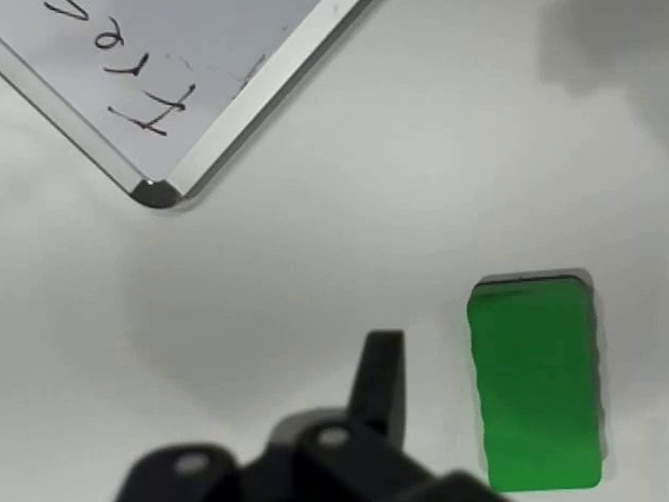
distance from camera to the duster at pixel [537, 383]?
35.9 cm
Distance from camera: which is greater, the spot at pixel [191, 277] or the spot at pixel [549, 331]?
the spot at pixel [191, 277]
Let me check the distance from the duster at pixel [537, 383] to the spot at pixel [72, 43].
26.2 cm
What is the direct line distance between the spot at pixel [311, 158] and the spot at pixel [549, 331]?
13.6 cm
